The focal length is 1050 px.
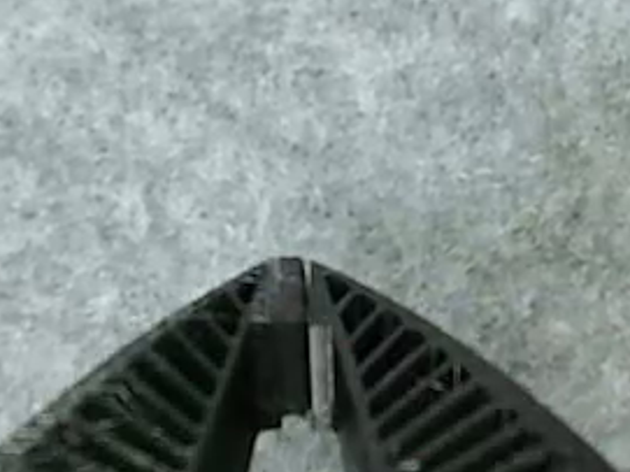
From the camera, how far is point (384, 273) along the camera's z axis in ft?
0.44

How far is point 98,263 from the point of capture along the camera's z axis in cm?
13.5

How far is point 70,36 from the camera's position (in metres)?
0.13

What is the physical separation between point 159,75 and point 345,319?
0.04 m

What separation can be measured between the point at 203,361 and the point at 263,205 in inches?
1.13

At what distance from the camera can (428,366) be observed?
10.9 centimetres

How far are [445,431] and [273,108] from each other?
0.05m

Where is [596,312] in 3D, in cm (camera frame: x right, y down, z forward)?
(3.6, 1.0, 13.6)

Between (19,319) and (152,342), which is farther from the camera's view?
(19,319)

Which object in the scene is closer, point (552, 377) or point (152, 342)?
point (152, 342)

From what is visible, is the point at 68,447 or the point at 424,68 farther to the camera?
the point at 424,68

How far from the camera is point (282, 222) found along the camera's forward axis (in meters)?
0.13

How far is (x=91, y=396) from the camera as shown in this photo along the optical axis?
10.4cm

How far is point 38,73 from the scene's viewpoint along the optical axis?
13.2cm

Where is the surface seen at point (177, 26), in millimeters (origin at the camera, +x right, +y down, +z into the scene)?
(-17, -26, 131)

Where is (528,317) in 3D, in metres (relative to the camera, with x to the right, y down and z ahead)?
(0.027, 0.010, 0.136)

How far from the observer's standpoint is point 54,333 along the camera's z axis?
13.6 centimetres

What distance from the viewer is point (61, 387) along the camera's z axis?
0.449 ft

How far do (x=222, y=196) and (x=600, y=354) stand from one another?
52 mm

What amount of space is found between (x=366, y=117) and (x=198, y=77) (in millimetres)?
22
